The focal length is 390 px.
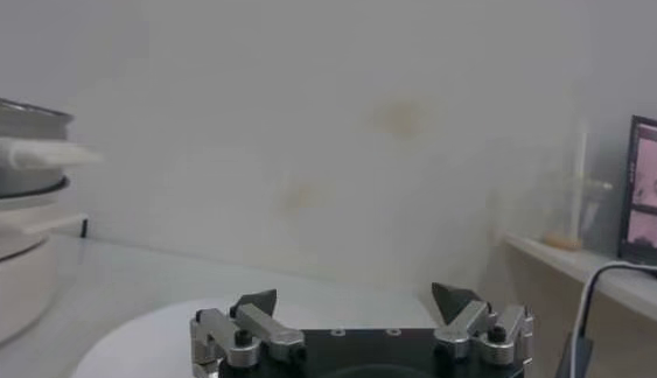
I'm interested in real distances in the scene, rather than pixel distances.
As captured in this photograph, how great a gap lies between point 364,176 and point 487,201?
234 mm

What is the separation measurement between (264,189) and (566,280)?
60.3 cm

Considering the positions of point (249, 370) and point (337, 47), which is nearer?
point (249, 370)

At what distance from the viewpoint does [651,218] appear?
639mm

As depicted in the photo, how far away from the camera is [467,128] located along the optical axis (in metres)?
0.687

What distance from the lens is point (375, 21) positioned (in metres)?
0.661

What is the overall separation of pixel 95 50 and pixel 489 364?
76.3 centimetres

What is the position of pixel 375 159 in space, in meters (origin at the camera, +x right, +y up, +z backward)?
(0.084, 0.052, -0.690)

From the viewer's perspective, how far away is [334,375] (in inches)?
5.29

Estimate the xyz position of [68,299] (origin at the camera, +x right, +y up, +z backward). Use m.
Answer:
(-0.322, -0.136, -0.474)

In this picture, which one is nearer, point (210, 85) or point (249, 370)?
point (249, 370)

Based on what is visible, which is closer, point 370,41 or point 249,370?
point 249,370

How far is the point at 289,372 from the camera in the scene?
0.452ft

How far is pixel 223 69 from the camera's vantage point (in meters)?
0.665

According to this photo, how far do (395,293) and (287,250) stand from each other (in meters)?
0.218

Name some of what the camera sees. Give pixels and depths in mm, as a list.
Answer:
- steamer (9, 135): 325 mm

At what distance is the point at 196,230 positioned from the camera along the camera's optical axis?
2.283ft

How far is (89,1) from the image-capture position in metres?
0.660
